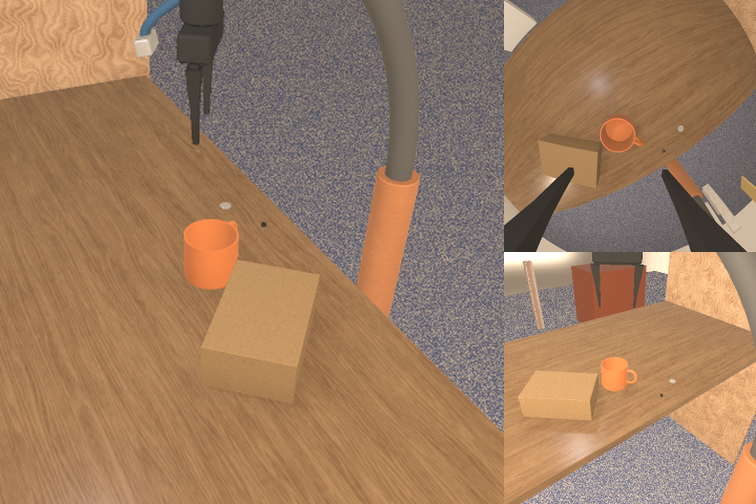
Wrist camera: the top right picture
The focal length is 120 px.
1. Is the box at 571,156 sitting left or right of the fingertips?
left
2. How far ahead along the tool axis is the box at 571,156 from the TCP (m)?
0.193m
